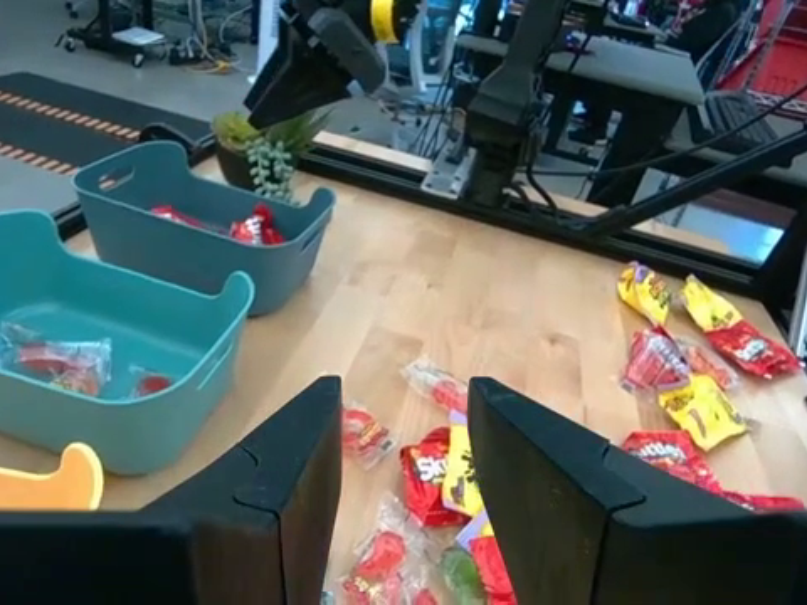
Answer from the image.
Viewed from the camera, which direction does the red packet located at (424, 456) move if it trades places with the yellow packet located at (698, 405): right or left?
Right.

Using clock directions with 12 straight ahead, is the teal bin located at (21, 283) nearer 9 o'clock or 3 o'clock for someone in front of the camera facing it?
3 o'clock.

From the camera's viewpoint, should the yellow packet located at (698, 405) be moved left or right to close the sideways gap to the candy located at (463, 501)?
Left.

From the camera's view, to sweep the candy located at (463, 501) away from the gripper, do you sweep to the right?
Yes.

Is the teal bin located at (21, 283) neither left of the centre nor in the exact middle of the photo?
No.

